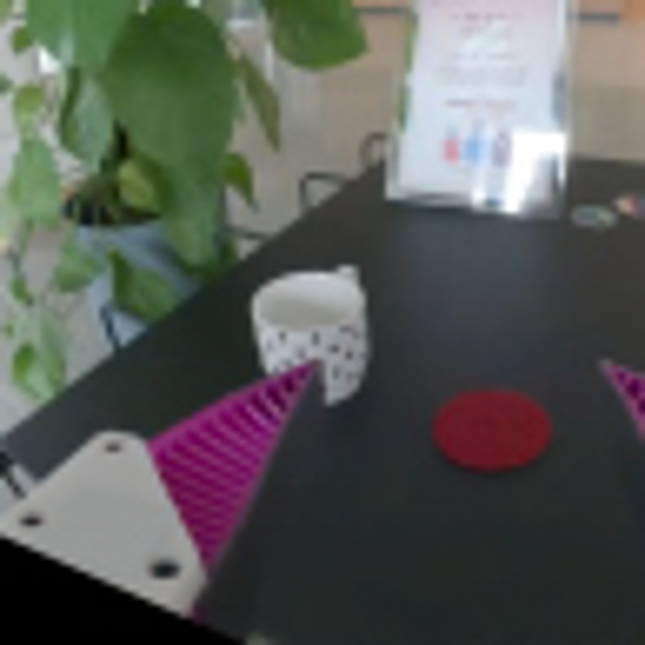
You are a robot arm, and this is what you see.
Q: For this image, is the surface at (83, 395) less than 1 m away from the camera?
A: Yep
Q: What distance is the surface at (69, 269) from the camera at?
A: That's 80.3 cm.
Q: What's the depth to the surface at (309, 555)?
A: It's 35.6 cm away.
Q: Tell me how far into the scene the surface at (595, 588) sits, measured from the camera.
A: Close to 29.8 cm.
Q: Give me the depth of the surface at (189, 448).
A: I'd estimate 12.1 cm.
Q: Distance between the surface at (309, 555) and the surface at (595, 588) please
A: 17.4 cm or so.
